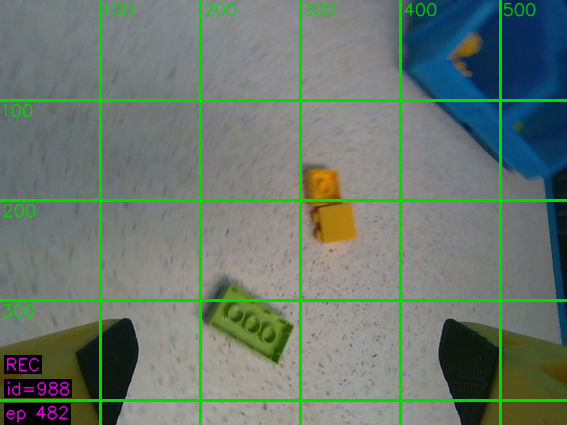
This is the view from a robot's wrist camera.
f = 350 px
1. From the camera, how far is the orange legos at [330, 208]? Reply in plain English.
The distance from the camera to the orange legos at [330, 208] is 29.7 cm.
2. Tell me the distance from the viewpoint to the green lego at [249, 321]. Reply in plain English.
The green lego at [249, 321] lies at roughly 24.8 cm from the camera.
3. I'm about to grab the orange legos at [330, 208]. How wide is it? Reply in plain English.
Edge to edge, the orange legos at [330, 208] spans 3.1 cm.
